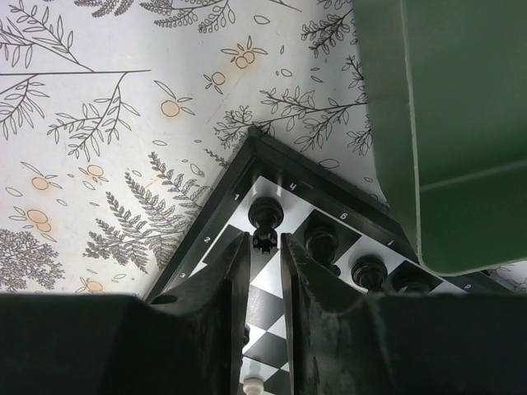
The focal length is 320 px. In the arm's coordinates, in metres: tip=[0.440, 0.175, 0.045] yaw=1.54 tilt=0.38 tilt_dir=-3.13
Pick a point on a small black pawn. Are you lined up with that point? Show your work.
Small black pawn: pixel (266, 213)
Going straight down, the gripper lands at: (263, 242)
Error right in the image: about 0.002 m
Error up in the image: about 0.009 m
Image right, in the arm's axes = (cos(yaw), sin(yaw)) = (cos(1.54), sin(1.54)) = (0.031, 1.000)
Image up, in the arm's axes = (-sin(yaw), cos(yaw)) = (-1.000, 0.031)
Move = error right * image right + error up * image up = 0.002 * (0.031, 1.000) + 0.009 * (-1.000, 0.031) = (-0.009, 0.002) m
New position = tip + move = (0.440, 0.175) + (-0.009, 0.002) = (0.431, 0.177) m
Length of the move = sqrt((-0.009)^2 + 0.002^2) = 0.009 m
Lined up (within 0.02 m)? 0.009 < 0.02, so yes
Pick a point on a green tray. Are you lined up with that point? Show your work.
Green tray: pixel (445, 62)
Going straight down, the gripper lands at: (263, 242)
Error right in the image: about 0.081 m
Error up in the image: about 0.075 m
Image right, in the arm's axes = (cos(yaw), sin(yaw)) = (cos(1.54), sin(1.54)) = (0.031, 1.000)
Image up, in the arm's axes = (-sin(yaw), cos(yaw)) = (-1.000, 0.031)
Move = error right * image right + error up * image up = 0.081 * (0.031, 1.000) + 0.075 * (-1.000, 0.031) = (-0.072, 0.083) m
New position = tip + move = (0.440, 0.175) + (-0.072, 0.083) = (0.368, 0.258) m
Length of the move = sqrt((-0.072)^2 + 0.083^2) = 0.110 m
Lined up (within 0.02 m)? 0.110 >= 0.02, so no
